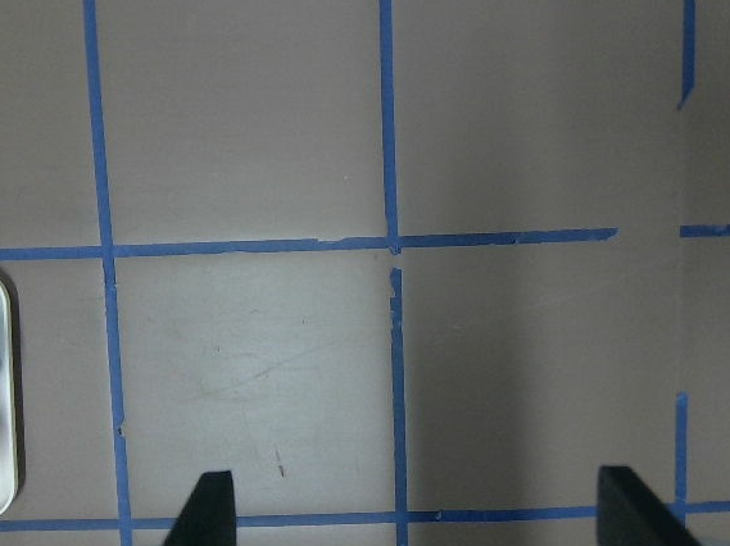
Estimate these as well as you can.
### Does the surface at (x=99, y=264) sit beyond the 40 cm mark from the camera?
yes

